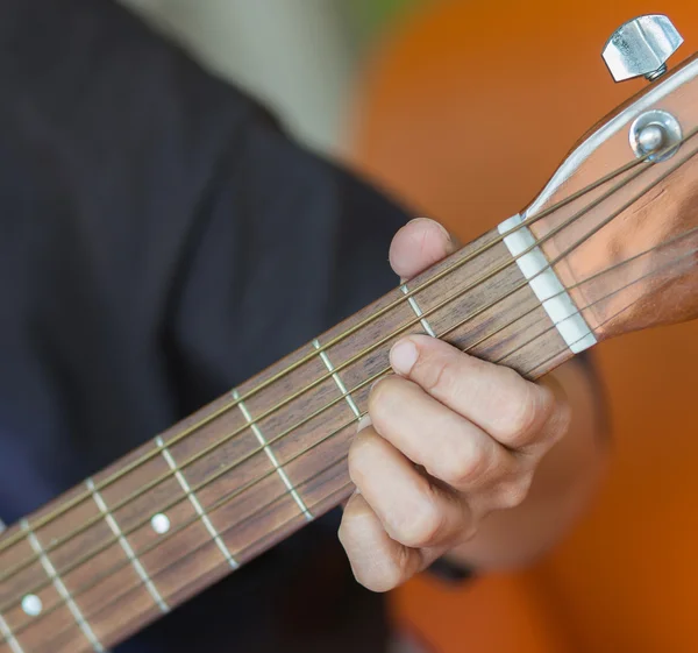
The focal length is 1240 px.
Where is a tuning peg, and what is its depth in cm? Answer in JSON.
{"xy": [641, 48], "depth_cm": 33.7}
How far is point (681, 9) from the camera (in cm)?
45.0
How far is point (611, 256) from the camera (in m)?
0.351
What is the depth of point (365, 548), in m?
0.388
